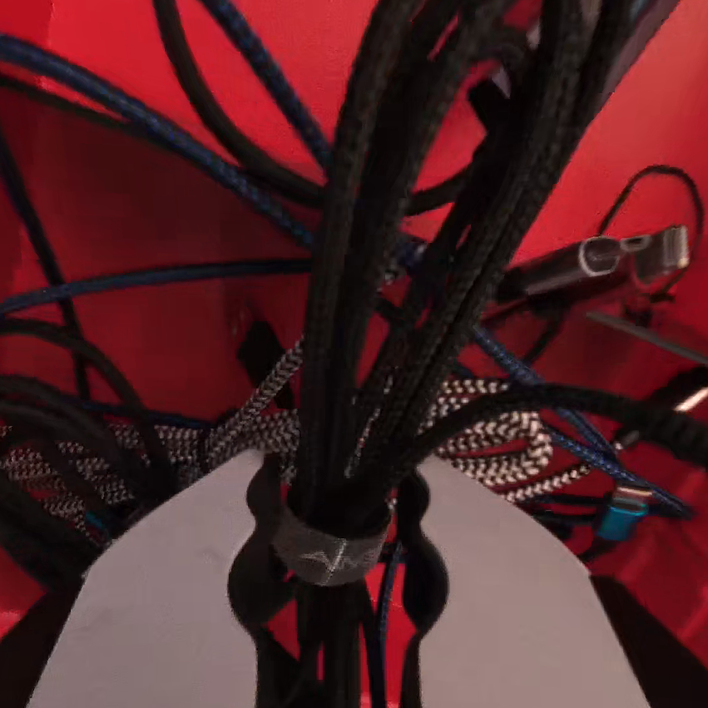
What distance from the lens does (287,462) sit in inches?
5.89

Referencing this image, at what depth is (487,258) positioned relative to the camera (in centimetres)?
10.5

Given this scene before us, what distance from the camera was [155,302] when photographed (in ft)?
0.663

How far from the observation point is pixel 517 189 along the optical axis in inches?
4.07

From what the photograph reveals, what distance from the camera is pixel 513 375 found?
0.467 ft

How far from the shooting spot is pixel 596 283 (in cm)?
11.7

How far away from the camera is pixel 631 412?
0.097 m

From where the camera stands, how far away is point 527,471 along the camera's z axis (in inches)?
5.49
